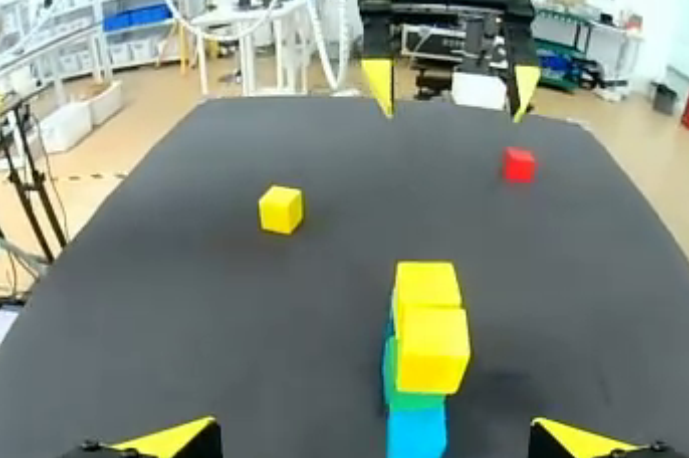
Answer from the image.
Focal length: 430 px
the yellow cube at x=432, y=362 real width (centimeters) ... 3.1
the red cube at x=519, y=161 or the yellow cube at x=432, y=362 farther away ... red cube
